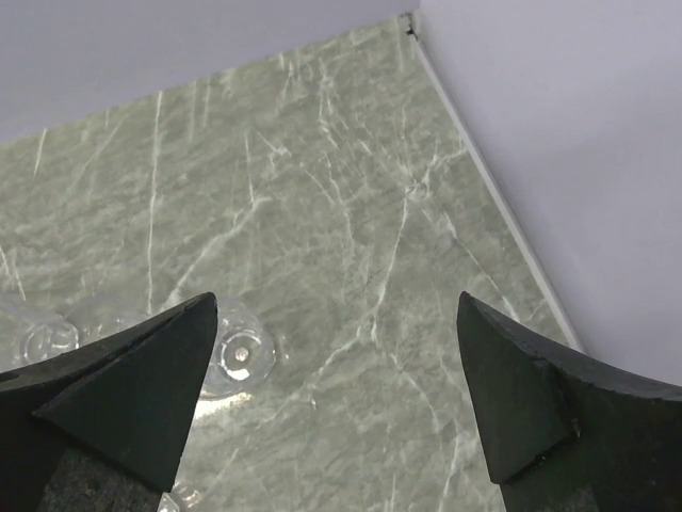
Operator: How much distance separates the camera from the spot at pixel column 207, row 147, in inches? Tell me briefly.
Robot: From the lens, the spot at pixel column 207, row 147 is about 19.9 inches away.
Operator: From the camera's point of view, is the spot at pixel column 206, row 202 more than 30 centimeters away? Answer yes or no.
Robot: Yes
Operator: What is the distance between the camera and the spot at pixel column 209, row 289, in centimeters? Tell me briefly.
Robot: The spot at pixel column 209, row 289 lies at roughly 45.0 centimeters from the camera.
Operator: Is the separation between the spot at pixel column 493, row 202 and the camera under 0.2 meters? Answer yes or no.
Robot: No
